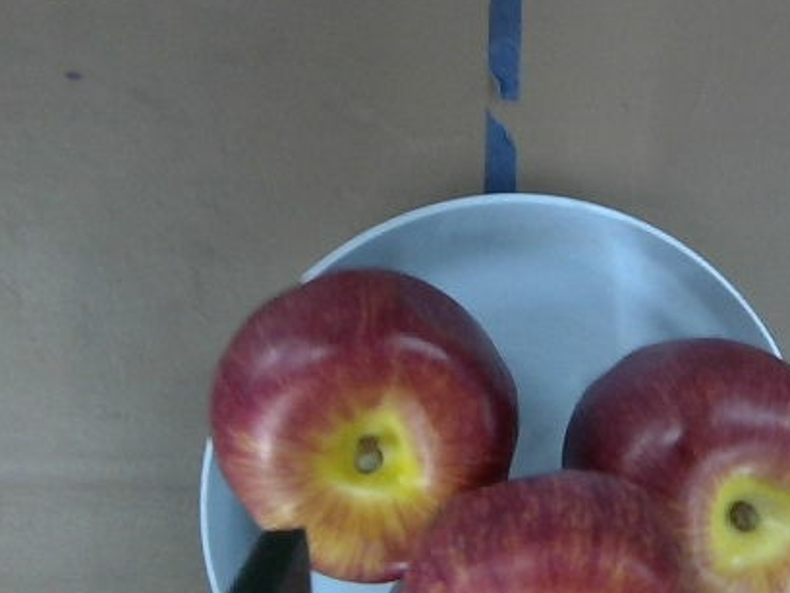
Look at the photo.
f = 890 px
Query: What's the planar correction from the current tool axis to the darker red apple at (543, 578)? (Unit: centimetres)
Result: 0.7 left, 0.5 down
